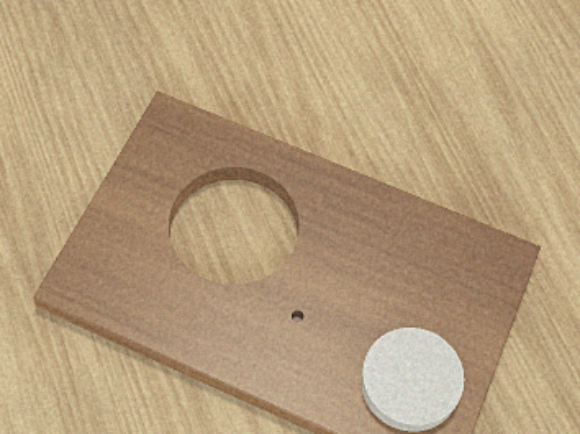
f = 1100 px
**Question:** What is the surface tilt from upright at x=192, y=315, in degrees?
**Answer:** 90

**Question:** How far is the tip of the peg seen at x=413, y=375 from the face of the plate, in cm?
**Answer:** 0.7

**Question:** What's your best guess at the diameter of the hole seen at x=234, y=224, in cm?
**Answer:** 4.3

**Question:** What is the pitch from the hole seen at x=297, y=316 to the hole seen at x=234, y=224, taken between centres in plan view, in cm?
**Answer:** 3.8

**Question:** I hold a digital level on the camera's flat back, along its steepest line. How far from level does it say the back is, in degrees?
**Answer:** 26

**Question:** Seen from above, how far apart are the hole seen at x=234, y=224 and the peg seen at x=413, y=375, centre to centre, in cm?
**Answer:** 7.7

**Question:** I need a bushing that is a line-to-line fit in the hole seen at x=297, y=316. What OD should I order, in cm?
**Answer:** 0.4

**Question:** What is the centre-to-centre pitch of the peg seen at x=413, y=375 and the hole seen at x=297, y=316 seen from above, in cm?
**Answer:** 4.0

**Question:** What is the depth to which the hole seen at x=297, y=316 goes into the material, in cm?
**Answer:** 0.4

